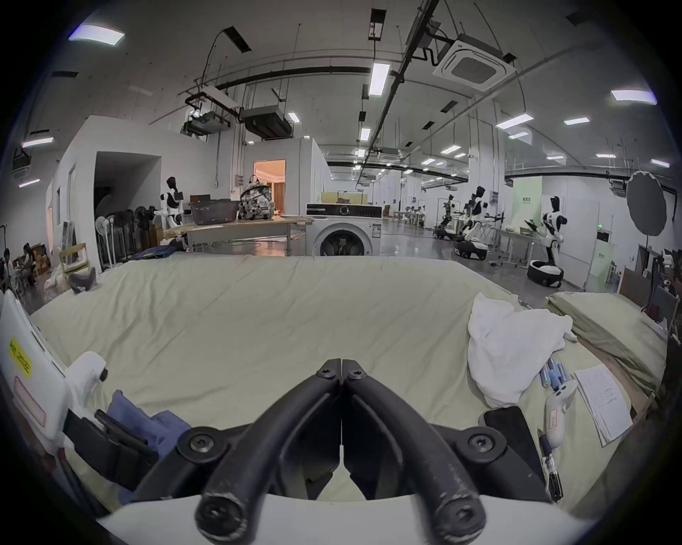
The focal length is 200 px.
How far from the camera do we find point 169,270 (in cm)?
70.2

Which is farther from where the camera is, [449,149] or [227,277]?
[449,149]

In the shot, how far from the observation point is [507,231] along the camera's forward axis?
329.3cm

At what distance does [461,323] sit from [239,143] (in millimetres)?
7306

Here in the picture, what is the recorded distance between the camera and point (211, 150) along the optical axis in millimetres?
4770

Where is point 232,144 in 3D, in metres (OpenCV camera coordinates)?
(-3.339, -3.934, 4.826)

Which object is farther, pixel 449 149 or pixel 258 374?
pixel 449 149

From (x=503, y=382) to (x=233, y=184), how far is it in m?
6.93

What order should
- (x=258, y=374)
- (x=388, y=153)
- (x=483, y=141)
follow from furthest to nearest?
(x=388, y=153) > (x=483, y=141) > (x=258, y=374)

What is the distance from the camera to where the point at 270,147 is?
554.7 cm

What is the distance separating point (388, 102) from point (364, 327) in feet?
18.37

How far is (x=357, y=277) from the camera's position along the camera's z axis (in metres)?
0.73

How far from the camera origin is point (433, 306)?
52.3cm

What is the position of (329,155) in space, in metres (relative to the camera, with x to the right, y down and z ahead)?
(-0.455, -4.791, 7.374)

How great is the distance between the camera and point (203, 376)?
0.27 metres

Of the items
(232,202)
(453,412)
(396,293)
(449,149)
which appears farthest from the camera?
(449,149)

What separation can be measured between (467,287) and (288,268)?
701 millimetres

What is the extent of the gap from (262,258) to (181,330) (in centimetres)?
60.2

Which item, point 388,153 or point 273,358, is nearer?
point 273,358

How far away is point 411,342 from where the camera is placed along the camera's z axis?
0.38m

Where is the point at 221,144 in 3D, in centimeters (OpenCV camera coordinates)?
(-372.9, -401.2, 477.1)

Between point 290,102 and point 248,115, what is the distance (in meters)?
2.30

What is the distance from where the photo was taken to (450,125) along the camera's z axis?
554.0 centimetres
